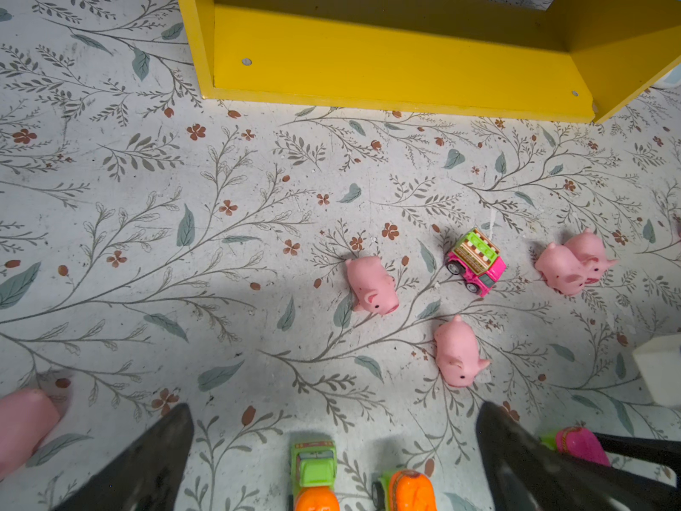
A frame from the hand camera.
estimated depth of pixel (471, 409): 9.0 inches
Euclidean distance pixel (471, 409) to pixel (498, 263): 4.4 inches
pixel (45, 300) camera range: 7.4 inches
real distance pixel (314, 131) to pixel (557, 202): 11.1 inches
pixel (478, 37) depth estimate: 15.2 inches
